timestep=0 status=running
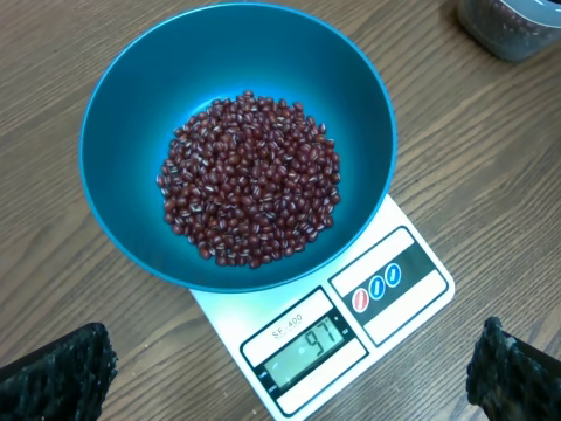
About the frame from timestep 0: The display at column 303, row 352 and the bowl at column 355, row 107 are 0.161 m apart.
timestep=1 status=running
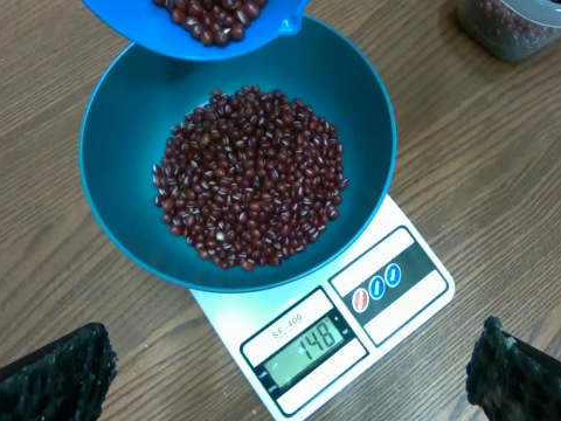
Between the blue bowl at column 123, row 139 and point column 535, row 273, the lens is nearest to the blue bowl at column 123, row 139.
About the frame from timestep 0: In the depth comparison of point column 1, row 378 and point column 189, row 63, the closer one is point column 1, row 378.
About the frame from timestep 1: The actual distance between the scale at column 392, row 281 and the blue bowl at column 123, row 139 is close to 0.198 m.
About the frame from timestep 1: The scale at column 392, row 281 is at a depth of 0.260 m.
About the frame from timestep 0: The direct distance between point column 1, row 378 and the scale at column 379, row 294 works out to 0.224 m.
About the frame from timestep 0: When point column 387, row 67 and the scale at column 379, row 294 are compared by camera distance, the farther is point column 387, row 67.
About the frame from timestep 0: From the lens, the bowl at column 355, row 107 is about 0.231 m away.
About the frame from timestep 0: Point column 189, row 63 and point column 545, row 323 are 0.306 m apart.
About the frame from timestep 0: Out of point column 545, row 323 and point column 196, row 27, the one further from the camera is point column 545, row 323.
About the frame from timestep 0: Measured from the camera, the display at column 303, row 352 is 0.248 m away.
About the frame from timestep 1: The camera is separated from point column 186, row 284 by 0.180 m.
